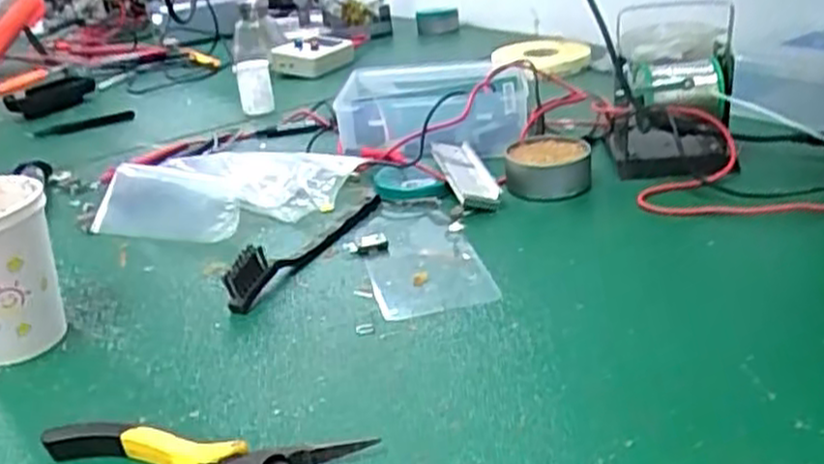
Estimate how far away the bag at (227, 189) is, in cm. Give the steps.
Opposite edges: (90, 230), (365, 159)
Physical span across the view ≈ 22.8 cm
Apparent span = √((365 - 90)² + (230 - 159)²) = 284 px
Focal length ≈ 770 px
Distance from the camera = focal length · physical span / apparent span = 770 · 22.8 / 284 = 61.8 cm
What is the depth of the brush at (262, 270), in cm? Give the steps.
Opposite edges: (231, 312), (377, 195)
Physical span across the view ≈ 12.5 cm
Apparent span = √((377 - 231)² + (312 - 195)²) = 187 px
Distance from the camera = focal length · physical span / apparent span = 770 · 12.5 / 187 = 51.5 cm
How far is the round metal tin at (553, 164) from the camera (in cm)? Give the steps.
Opposite edges: (504, 168), (591, 168)
Physical span across the view ≈ 6.5 cm
Apparent span = 591 - 504 = 87 px
Distance from the camera = focal length · physical span / apparent span = 770 · 6.5 / 87 = 57.5 cm
